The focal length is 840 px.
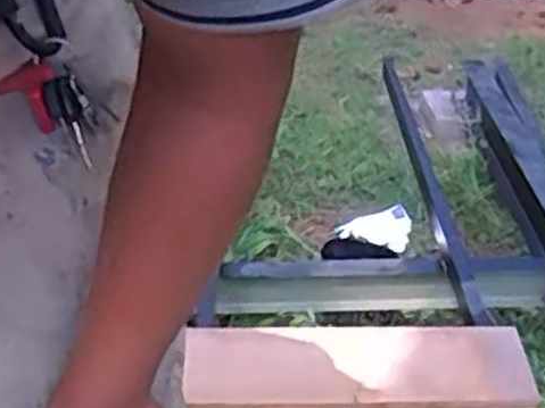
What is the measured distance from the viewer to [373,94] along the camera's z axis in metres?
2.70

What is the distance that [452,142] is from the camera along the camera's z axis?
253.1 cm

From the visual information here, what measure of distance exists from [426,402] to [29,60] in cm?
91.8

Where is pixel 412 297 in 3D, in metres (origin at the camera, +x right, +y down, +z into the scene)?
(0.301, 0.201, 1.793)

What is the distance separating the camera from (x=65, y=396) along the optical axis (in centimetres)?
48.9

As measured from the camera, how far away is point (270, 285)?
1.83 meters

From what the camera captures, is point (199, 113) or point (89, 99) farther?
point (89, 99)

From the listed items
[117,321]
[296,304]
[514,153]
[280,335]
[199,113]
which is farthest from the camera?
[514,153]

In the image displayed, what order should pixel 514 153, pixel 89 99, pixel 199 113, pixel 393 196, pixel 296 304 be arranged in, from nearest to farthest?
pixel 199 113
pixel 89 99
pixel 296 304
pixel 514 153
pixel 393 196

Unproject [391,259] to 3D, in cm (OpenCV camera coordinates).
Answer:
(26.6, 12.4, 185.6)

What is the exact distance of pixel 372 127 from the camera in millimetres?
2599

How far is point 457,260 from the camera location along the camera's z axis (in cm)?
167.7

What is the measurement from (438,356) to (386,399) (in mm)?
131

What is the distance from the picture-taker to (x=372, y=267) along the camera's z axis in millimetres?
1863

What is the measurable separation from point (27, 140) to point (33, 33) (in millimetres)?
62

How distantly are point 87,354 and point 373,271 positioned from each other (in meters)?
1.42

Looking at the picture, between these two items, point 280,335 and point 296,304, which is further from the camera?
point 296,304

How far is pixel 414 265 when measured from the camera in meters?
1.86

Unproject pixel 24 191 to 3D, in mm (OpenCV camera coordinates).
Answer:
(-143, -8, 510)

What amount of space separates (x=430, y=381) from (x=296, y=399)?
21.0 centimetres

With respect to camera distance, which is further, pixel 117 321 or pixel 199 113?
pixel 117 321

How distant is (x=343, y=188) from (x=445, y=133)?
404 mm

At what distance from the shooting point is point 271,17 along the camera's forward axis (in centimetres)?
31.7
